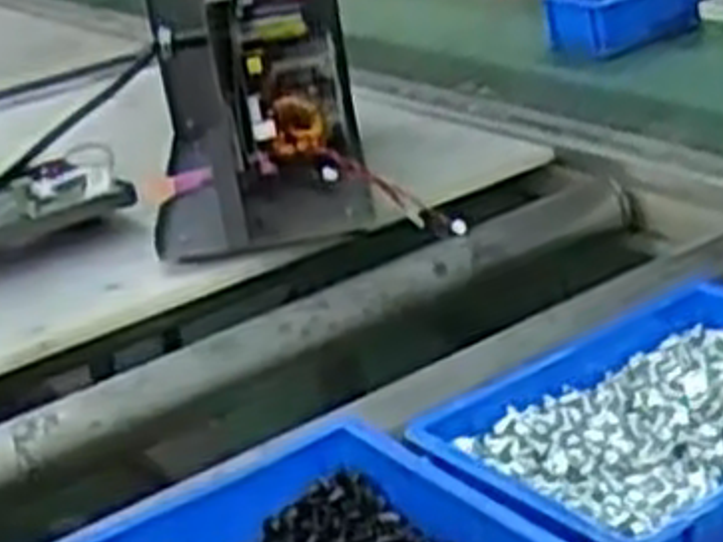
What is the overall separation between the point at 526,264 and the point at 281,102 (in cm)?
22.7

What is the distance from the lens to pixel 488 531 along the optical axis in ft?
1.89

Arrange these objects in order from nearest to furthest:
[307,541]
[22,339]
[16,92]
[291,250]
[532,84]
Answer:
[307,541] < [22,339] < [291,250] < [532,84] < [16,92]

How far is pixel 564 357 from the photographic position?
0.69 meters

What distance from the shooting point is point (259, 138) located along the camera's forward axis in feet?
3.71

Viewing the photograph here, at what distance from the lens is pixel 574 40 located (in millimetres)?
1466

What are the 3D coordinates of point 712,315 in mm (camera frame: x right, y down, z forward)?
(179, 23, 721)

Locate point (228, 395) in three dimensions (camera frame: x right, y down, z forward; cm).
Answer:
(-8.7, 8.2, 94.7)

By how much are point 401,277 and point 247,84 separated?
204 mm

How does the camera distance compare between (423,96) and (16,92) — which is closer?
(423,96)

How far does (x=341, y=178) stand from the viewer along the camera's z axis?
1.08 m

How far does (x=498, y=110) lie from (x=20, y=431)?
0.61m

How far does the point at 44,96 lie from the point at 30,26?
0.45 m

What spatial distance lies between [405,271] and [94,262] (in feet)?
0.74

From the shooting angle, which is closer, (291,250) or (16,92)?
(291,250)

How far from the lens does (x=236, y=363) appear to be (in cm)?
95.2

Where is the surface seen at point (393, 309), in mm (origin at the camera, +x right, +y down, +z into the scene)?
(23, 28, 1026)

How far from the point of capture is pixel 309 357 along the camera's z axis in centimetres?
97.2

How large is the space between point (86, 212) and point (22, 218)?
47 mm

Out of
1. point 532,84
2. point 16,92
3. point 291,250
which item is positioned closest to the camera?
point 291,250

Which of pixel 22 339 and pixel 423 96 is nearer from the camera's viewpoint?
pixel 22 339

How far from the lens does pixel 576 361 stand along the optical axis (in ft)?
2.25

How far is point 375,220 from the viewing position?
3.543 ft
